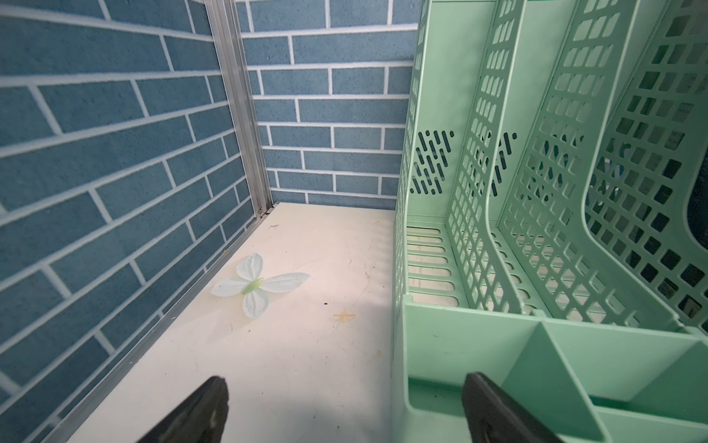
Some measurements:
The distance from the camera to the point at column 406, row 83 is 0.391 m.
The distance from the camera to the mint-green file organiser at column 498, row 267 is 0.194 m.
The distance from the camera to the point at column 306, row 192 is 0.528 m.
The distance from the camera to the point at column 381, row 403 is 0.195 m.
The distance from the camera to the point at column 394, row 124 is 0.426 m.
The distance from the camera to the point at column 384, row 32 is 0.364 m.
